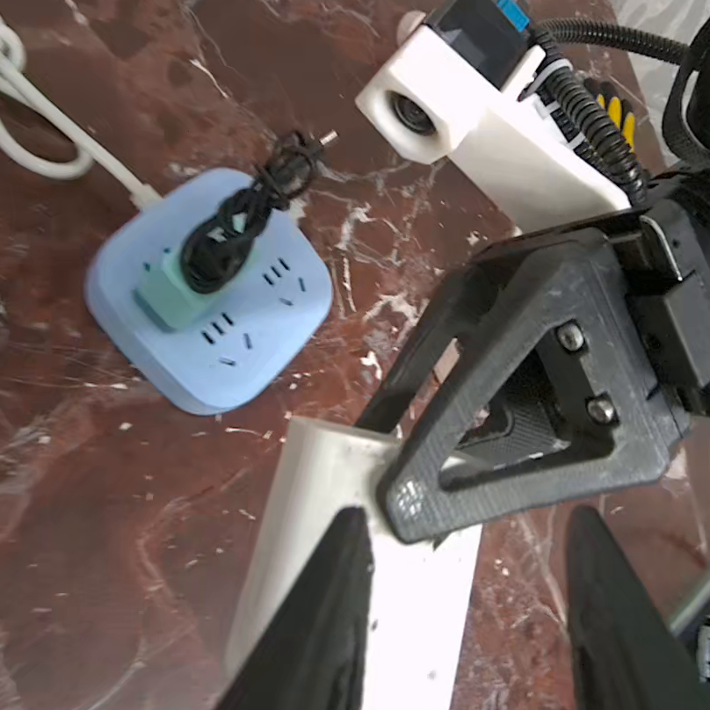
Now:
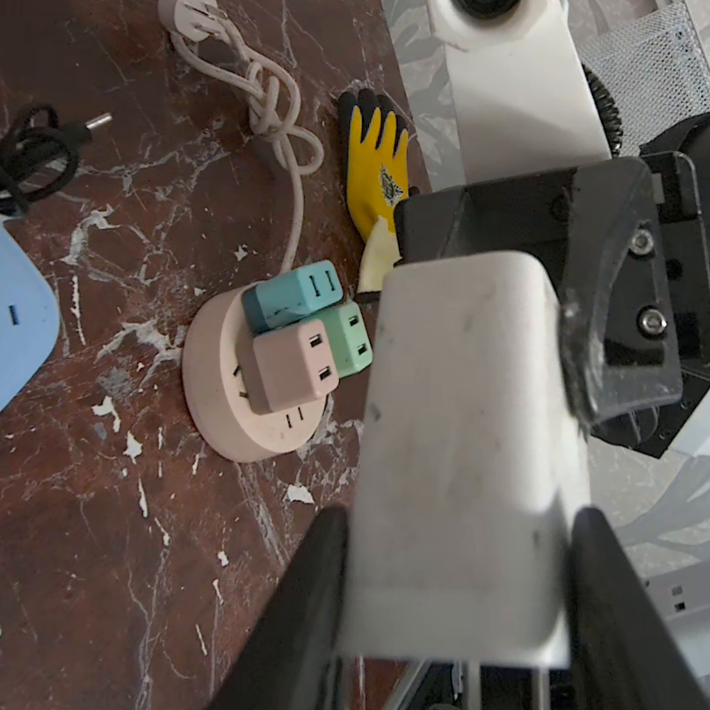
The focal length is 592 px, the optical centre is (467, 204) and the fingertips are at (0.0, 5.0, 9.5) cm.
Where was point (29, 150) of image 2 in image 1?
[287, 163]
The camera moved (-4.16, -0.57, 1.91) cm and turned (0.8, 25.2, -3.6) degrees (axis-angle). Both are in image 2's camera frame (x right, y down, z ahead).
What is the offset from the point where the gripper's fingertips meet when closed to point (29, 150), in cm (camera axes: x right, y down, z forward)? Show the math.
Same point in image 1: (287, 163)
Lens distortion: small
Corrected for the turn = (287, 163) rotated by (-0.8, -25.2, 3.6) degrees = (-63, 137)
Parallax in x = -63 − 29 = -92 px
Pixels from centre = -63 − 467 = -530 px
Depth = (focal length × move right − pixels from centre × move ahead) / parallax = (592 × (-4.16) − (-530) × 1.91) / (-92) = (-2462.72 − (-1012.3)) / (-92) = -1450.42 / (-92) = 15.8 cm
Right of the camera = (x − centre x) × depth / focal length = (29 − 467) × 15.8 / 592 = -11.7 cm
Down from the camera = (y − centre y) × depth / focal length = (150 − 204) × 15.8 / 592 = -1.4 cm
Offset = (right, down, depth) − fingertips = (-11.7, -1.4, 15.8) − (0.0, 5.0, 9.5) = (-11.7, -6.4, 6.3) cm
Would the fingertips close on that exact spot? no
